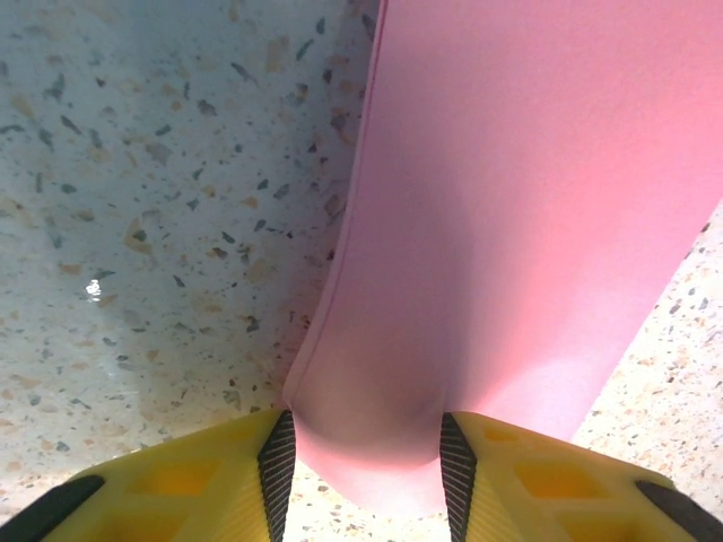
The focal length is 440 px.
The spot at <257, 167> — depth? [inches] Leave out the unit.
Answer:
2.8
The spot at <122, 417> — depth? [inches] Leave out the unit.
Answer:
3.4
The spot at <676, 70> — depth? [inches] Leave out the unit.
Answer:
3.4
